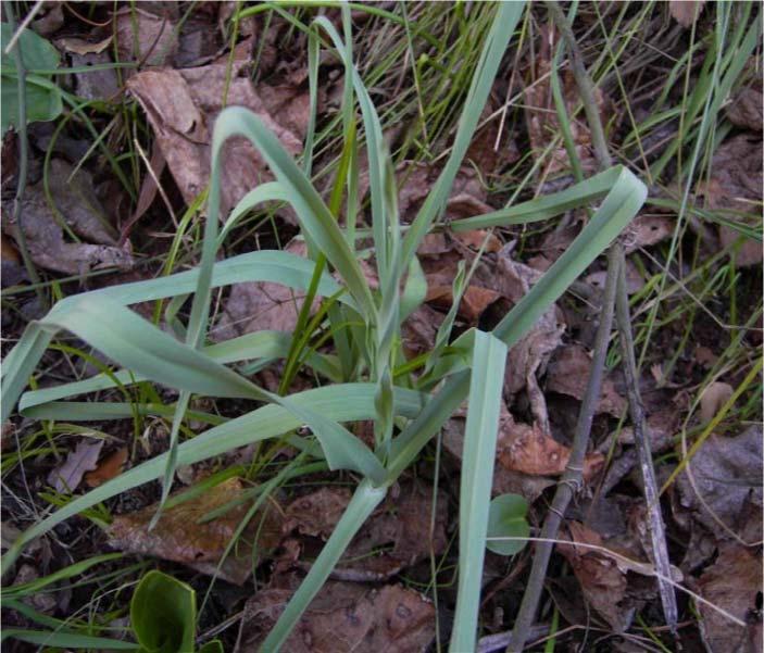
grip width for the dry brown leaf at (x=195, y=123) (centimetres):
7
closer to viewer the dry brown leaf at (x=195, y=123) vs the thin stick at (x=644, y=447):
thin stick
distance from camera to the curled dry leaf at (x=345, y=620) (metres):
0.50
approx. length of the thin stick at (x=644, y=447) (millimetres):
187
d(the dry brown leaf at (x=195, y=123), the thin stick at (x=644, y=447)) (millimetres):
311
